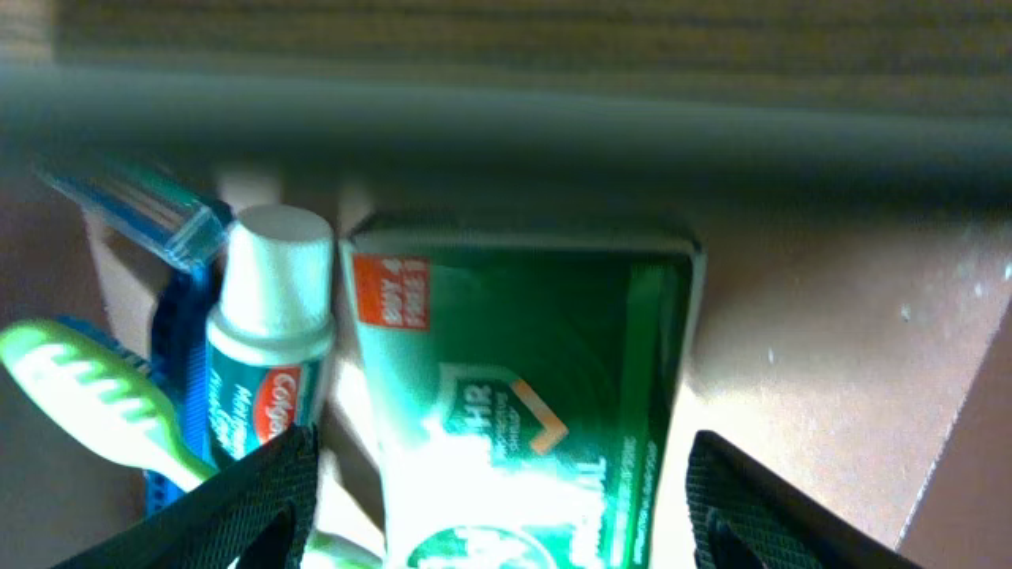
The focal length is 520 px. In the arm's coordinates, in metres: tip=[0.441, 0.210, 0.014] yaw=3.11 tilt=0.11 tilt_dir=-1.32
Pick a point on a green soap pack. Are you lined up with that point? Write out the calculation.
Green soap pack: pixel (525, 323)
Going straight down, the gripper lands at: (500, 470)
Offset right in the picture ≈ 0.004 m
Offset up in the picture ≈ 0.032 m
Picture right, in the arm's axes = (cos(yaw), sin(yaw)) = (cos(3.11), sin(3.11)) = (-1.000, 0.032)
Picture up, in the arm's axes = (-sin(yaw), cos(yaw)) = (-0.032, -1.000)
Move = offset right · picture right + offset up · picture up = 0.004 · (-1.000, 0.032) + 0.032 · (-0.032, -1.000) = (-0.005, -0.032) m
Target = tip + move = (0.441, 0.210) + (-0.005, -0.032) = (0.436, 0.178) m
Length of the move = √((-0.005)² + (-0.032)²) = 0.032 m
Lined up (within 0.02 m)? 0.032 ≥ 0.02, so no
